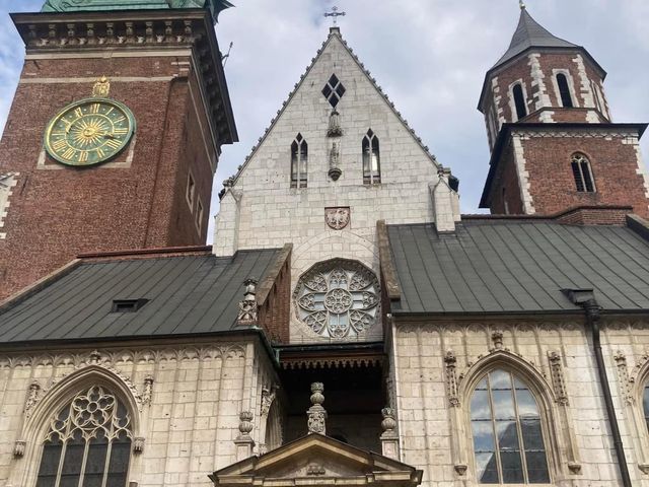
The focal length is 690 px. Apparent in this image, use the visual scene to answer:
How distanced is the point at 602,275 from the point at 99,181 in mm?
19740

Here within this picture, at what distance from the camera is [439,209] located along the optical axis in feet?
77.4

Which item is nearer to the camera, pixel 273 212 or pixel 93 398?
pixel 93 398

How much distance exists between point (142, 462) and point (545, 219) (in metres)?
16.2

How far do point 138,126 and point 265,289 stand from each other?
14.5m

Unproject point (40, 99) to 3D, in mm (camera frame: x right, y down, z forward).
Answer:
(-12773, -6443, 31062)

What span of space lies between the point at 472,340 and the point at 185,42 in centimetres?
2207

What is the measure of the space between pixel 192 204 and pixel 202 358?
16.4 meters

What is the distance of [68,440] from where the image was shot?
1628cm

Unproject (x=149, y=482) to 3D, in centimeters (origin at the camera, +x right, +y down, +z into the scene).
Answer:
(-389, 531, 1537)

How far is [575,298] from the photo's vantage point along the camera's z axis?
17.3 meters

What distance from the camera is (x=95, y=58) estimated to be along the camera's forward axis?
106ft

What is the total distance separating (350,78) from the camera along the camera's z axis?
89.9 ft

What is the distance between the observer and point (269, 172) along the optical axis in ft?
82.5

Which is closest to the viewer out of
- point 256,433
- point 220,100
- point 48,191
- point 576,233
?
point 256,433

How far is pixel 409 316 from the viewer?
16.8 m

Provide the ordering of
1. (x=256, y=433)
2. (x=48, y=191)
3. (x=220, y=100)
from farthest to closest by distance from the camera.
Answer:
1. (x=220, y=100)
2. (x=48, y=191)
3. (x=256, y=433)

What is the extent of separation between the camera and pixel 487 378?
53.9ft

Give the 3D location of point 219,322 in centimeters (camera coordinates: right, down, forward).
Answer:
(-266, 200, 1756)

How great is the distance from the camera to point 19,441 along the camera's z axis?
52.5ft

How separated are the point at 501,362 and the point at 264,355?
5.81 m

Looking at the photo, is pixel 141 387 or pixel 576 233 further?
pixel 576 233
